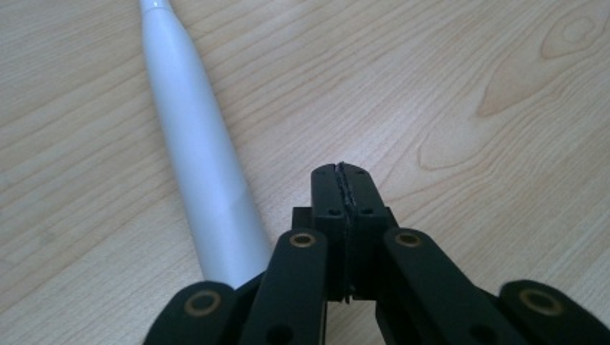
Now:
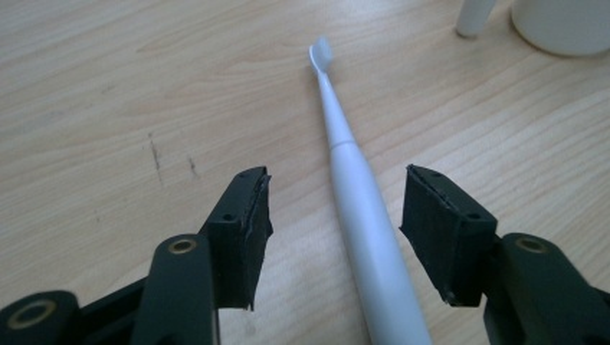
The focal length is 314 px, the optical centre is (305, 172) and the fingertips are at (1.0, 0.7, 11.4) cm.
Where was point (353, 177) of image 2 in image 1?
[163, 45]
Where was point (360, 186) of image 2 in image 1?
[171, 53]
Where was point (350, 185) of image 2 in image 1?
[160, 53]
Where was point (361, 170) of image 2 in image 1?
[178, 41]
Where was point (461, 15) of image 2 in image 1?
out of view
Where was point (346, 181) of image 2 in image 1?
[156, 51]
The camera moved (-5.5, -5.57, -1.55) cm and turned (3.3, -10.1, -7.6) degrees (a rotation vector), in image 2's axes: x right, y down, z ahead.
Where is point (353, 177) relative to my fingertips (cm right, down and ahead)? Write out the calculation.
In image 1: (163, 45)
Lens distortion: small
Without the rotation = (163, 45) rotated by (-3.3, 10.1, 7.6) degrees = (243, 59)
Shift in y = 59 - 177 = -118 px
Pixels from centre = 59 - 172 = -113 px
Depth = (focal length * move down - pixels from centre * move ahead) / shift = (314 * (-5.57) - (-113) * (-1.55)) / (-118) = (-1748.98 - 175.15) / (-118) = -1924.13 / (-118) = 16.3 cm
Right of the camera = (x - centre x) * depth / focal length = (353 - 305) * 16.3 / 314 = 2.5 cm
Down from the camera = (y - centre y) * depth / focal length = (177 - 172) * 16.3 / 314 = 0.3 cm
Offset = (right, down, depth) - fingertips = (2.5, 0.3, 16.3) - (1.0, 0.7, 11.4) = (1.5, -0.4, 4.9) cm
Between the fingers? no
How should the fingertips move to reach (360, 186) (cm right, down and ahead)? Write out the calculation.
In image 1: (171, 53)
Lens distortion: small
Without the rotation = (171, 53) rotated by (-3.3, 10.1, 7.6) degrees = (248, 67)
Shift in y = 67 - 186 = -119 px
Pixels from centre = 67 - 172 = -105 px
Depth = (focal length * move down - pixels from centre * move ahead) / shift = (314 * (-5.57) - (-105) * (-1.55)) / (-119) = (-1748.98 - 162.75) / (-119) = -1911.73 / (-119) = 16.1 cm
Right of the camera = (x - centre x) * depth / focal length = (360 - 305) * 16.1 / 314 = 2.8 cm
Down from the camera = (y - centre y) * depth / focal length = (186 - 172) * 16.1 / 314 = 0.7 cm
Offset = (right, down, depth) - fingertips = (2.8, 0.7, 16.1) - (1.0, 0.7, 11.4) = (1.8, 0.0, 4.7) cm
Between the fingers? no
